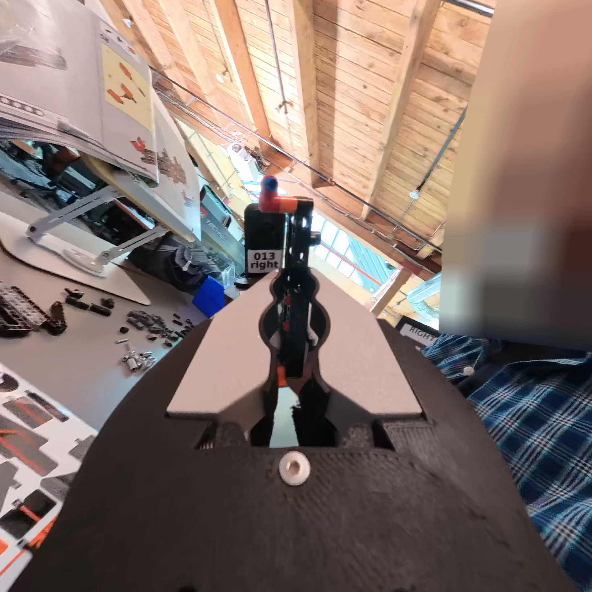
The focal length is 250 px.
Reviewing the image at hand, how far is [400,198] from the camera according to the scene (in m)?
3.91

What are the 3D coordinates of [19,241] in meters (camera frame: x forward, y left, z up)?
(0.355, 0.394, 0.078)

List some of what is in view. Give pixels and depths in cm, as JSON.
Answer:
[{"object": "black Lego Technic beam assembly", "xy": [296, 256], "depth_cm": 12.4}, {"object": "red connector", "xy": [269, 200], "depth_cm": 10.8}, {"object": "blue bin", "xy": [208, 296], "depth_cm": 79.3}, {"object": "open instruction booklet", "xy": [96, 96], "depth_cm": 31.2}]

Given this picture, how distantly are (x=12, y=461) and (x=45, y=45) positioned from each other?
0.42m

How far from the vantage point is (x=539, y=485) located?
16.6cm

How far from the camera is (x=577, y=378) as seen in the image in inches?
7.72

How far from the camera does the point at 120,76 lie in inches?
13.44

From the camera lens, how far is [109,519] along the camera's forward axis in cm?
4.3

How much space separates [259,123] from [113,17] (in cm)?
368.1

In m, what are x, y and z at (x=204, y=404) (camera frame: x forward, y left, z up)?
(0.065, 0.024, -0.028)

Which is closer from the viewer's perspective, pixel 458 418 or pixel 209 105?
pixel 458 418

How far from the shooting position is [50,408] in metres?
0.18

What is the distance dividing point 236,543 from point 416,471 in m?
0.04

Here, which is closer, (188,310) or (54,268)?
(54,268)

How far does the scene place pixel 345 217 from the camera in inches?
188.75

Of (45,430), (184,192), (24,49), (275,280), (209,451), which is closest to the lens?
(209,451)

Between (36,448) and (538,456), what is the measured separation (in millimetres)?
334

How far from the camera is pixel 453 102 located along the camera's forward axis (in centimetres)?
234.6
